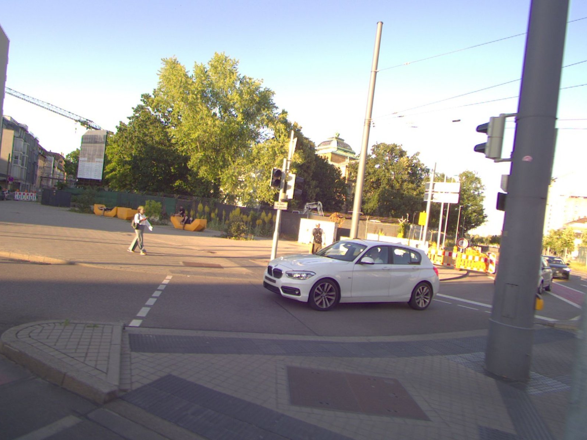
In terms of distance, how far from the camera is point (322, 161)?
68.3 meters

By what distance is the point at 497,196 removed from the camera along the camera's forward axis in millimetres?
4843

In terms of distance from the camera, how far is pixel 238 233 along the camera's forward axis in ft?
82.1

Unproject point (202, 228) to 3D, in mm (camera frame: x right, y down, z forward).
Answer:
(-6892, 627, 27040)

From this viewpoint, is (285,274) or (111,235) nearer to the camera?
(285,274)

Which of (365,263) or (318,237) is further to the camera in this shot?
(318,237)

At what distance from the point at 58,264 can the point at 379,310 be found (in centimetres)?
782

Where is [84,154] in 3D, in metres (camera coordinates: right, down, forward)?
(-27.20, -8.12, 46.11)

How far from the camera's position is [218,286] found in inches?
339

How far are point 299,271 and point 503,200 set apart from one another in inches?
143

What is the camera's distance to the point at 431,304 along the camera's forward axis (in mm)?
8413

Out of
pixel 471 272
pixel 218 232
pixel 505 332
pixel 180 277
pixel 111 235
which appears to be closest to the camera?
pixel 505 332

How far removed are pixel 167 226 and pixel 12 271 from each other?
23038 mm

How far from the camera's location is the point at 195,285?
27.7 feet

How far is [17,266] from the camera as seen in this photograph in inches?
317

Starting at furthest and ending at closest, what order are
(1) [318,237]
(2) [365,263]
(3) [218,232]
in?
(3) [218,232] → (1) [318,237] → (2) [365,263]

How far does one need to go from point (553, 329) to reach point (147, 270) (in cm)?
981

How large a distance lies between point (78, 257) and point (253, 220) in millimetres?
20977

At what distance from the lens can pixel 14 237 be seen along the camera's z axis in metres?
12.3

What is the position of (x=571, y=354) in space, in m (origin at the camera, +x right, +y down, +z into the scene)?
(4.60, 2.14, 6.16)

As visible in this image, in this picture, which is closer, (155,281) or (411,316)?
(411,316)

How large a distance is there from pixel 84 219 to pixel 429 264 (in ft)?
88.4

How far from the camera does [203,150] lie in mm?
47410
